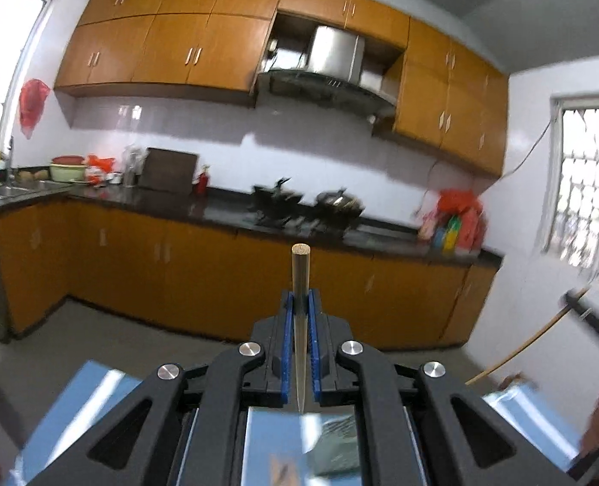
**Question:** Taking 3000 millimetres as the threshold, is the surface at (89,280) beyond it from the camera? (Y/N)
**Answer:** N

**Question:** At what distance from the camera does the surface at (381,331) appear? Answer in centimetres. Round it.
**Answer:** about 164 centimetres

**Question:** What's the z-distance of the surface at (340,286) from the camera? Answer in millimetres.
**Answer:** about 1502 millimetres

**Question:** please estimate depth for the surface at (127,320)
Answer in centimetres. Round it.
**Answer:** about 140 centimetres

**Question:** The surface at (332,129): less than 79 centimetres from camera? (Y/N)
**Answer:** N

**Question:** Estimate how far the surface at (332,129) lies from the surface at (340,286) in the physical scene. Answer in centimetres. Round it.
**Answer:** about 113 centimetres

